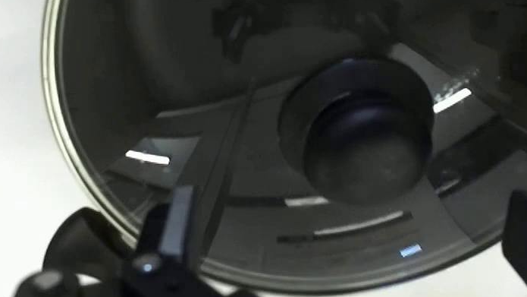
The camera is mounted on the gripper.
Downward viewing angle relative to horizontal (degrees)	54°
